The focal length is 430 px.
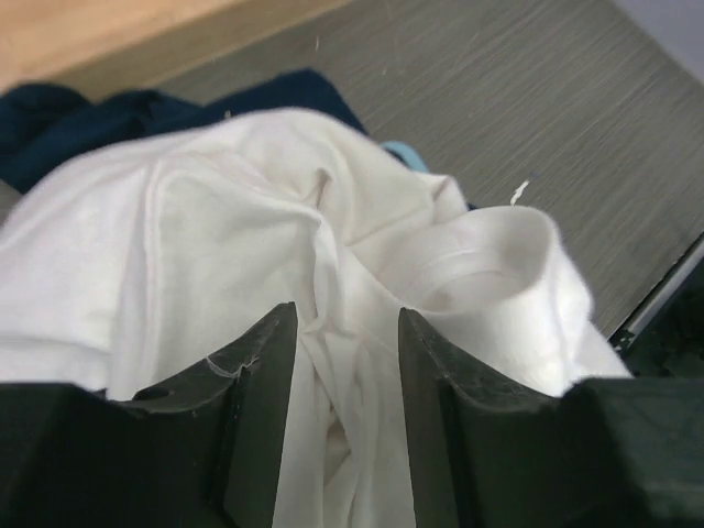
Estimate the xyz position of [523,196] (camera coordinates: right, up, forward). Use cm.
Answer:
(16.4, 6.7, 41.3)

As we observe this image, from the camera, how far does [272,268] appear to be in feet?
0.550

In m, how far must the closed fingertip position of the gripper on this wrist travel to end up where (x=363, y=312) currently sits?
0.026

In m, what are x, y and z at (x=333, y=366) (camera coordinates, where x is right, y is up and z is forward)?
(-0.007, -0.038, 0.162)

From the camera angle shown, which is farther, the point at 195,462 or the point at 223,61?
the point at 223,61

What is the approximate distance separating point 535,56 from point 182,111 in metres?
0.383

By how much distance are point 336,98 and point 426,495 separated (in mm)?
225

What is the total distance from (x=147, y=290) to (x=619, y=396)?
147mm

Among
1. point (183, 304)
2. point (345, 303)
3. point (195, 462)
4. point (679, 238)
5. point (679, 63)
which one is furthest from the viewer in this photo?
point (679, 63)

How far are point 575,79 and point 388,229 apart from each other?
1.318 ft

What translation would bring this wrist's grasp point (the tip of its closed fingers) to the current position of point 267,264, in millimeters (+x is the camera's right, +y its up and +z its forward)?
(-30, 18, 17)

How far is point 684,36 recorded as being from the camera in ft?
1.659

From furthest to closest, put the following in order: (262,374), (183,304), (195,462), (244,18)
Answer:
(244,18) → (183,304) → (262,374) → (195,462)

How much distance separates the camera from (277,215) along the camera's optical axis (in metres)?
0.160

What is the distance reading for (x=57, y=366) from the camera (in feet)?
0.589

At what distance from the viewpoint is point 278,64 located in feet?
1.359

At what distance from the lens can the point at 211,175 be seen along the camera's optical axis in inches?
6.07

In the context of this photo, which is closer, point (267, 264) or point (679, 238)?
point (267, 264)

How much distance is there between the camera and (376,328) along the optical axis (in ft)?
0.563

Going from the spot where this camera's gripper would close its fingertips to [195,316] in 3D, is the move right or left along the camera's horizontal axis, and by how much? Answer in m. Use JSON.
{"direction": "left", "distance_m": 0.054}

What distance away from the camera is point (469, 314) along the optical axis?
0.413 feet

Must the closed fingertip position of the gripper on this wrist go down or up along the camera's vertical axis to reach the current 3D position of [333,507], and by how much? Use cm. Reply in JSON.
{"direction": "down", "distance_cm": 6.0}

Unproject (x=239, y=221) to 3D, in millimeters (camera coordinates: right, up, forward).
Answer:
(-42, 16, 159)

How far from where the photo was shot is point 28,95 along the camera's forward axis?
311 mm

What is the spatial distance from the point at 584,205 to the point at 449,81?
0.599 feet

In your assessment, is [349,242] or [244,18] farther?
[244,18]

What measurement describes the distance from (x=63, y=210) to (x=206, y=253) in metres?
0.088
